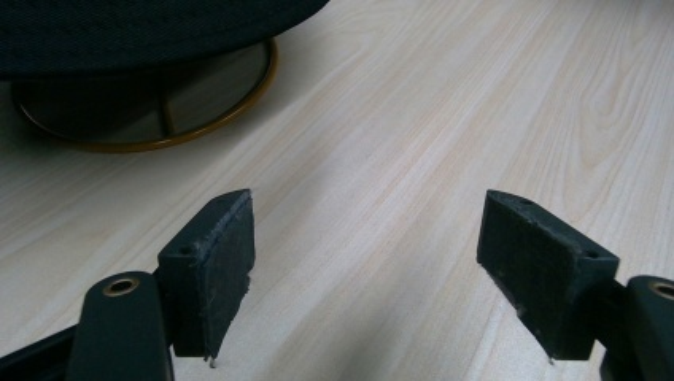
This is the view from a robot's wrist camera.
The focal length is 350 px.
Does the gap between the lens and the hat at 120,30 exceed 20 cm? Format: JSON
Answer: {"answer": false}
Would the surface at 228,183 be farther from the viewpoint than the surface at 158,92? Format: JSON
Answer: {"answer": false}
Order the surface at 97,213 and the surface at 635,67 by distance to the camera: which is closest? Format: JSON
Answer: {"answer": "surface at 97,213"}
